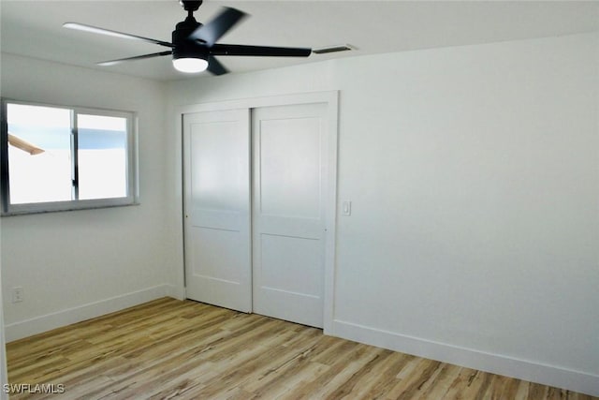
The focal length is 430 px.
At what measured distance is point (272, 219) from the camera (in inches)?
163

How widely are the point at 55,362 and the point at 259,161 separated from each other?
2.35 metres

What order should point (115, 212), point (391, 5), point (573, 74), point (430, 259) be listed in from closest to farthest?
point (391, 5)
point (573, 74)
point (430, 259)
point (115, 212)

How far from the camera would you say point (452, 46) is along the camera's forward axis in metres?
3.10

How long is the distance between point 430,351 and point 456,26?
7.71 feet

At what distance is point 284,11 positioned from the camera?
2.44 meters

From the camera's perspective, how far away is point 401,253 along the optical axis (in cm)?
340

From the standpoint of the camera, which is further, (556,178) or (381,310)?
(381,310)

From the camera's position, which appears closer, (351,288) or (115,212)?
(351,288)

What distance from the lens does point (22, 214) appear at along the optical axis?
355cm

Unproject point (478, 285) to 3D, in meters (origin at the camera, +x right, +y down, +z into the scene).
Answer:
(1.31, 0.62, 3.12)

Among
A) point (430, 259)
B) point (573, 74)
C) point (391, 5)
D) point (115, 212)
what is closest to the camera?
point (391, 5)

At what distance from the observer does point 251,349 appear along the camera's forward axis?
346 cm

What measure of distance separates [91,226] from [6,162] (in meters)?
0.94

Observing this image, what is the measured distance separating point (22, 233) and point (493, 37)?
156 inches

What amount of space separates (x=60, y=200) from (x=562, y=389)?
4.20 m

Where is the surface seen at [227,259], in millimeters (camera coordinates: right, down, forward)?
(-746, 614, 4445)

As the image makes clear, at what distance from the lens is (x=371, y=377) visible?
3.01m

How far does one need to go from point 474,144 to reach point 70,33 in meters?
2.92

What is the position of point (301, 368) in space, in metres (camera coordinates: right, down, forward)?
(0.02, 1.24, 3.14)

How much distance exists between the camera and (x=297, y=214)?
3.98 metres

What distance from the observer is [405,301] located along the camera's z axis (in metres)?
3.42

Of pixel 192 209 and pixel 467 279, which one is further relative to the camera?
pixel 192 209
